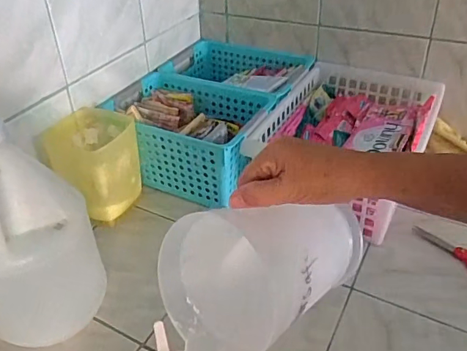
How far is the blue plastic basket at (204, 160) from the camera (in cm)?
87.2
